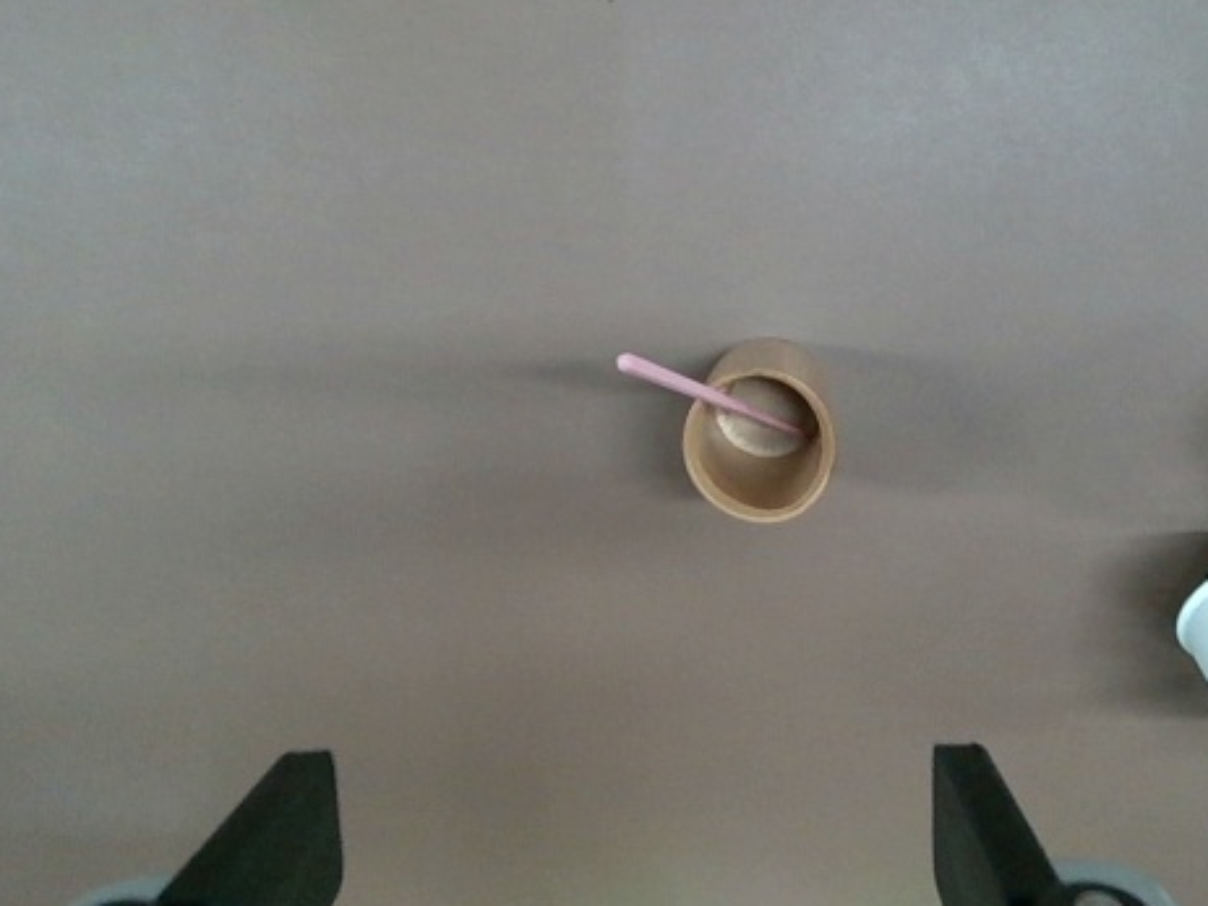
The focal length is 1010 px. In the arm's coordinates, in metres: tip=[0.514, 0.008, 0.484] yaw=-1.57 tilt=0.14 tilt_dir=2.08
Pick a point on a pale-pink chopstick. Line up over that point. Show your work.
Pale-pink chopstick: at (710, 395)
Where the gripper would land: (767, 369)
Error right in the image ≈ -0.027 m
Error up in the image ≈ -0.007 m
Image right, in the arm's axes = (cos(yaw), sin(yaw)) = (cos(-1.57), sin(-1.57)) = (0.001, -1.000)
Image up, in the arm's axes = (-sin(yaw), cos(yaw)) = (1.000, 0.001)
Move = error right × image right + error up × image up = -0.027 × (0.001, -1.000) + (-0.007) × (1.000, 0.001) = (-0.007, 0.027) m
Target = tip + move = (0.514, 0.008) + (-0.007, 0.027) = (0.507, 0.035) m
Length of the move = √((-0.007)² + 0.027²) = 0.028 m
Already lined up (within 0.02 m)? 0.028 ≥ 0.02, so no
